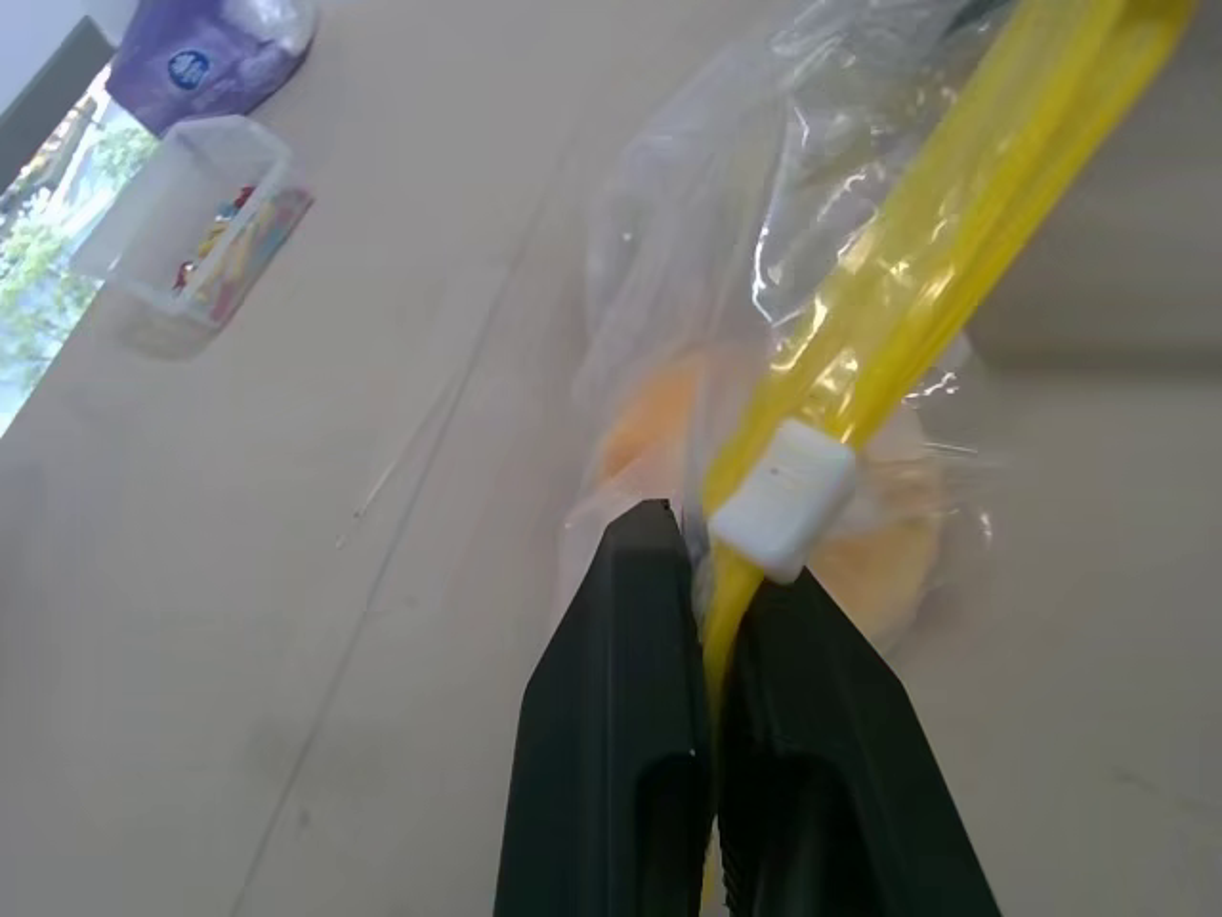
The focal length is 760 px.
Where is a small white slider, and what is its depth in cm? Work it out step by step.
Location: (779, 503)
Opposite edges: (745, 558), (830, 438)
Apparent size = sqrt((830 - 745)**2 + (558 - 438)**2) = 147 px
Real size ~ 1.3 cm
Distance = focal length * real size / apparent size = 760 * 1.3 / 147 = 6.7 cm
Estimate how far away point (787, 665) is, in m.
0.063
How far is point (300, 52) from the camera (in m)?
0.481
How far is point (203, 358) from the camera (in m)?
0.363
